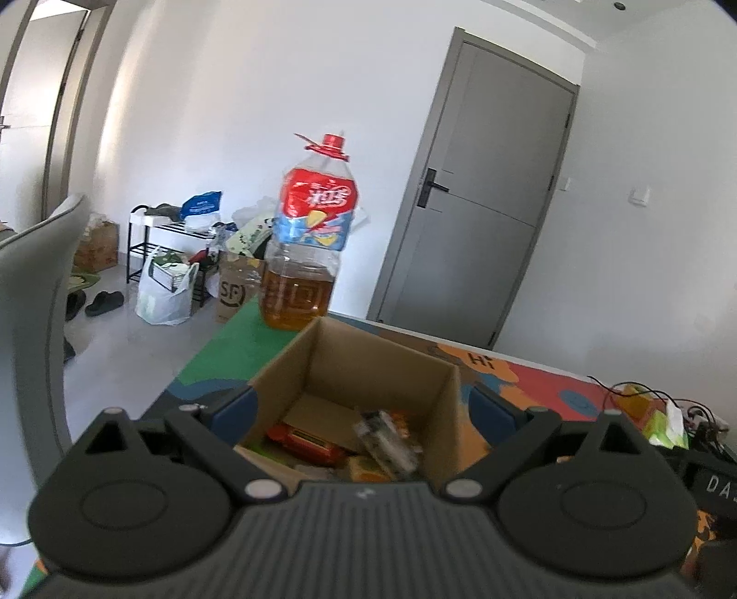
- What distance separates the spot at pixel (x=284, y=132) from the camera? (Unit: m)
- About 1.720 m.
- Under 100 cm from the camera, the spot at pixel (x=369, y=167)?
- No.
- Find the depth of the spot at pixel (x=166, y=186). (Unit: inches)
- Its depth is about 72.2 in.
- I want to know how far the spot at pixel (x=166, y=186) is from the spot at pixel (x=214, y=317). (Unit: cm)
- The distance is about 92.6 cm.
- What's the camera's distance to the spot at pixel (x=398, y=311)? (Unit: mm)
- Roughly 2111 mm from the viewpoint.
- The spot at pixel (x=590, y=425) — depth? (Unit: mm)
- 80 mm, roughly.
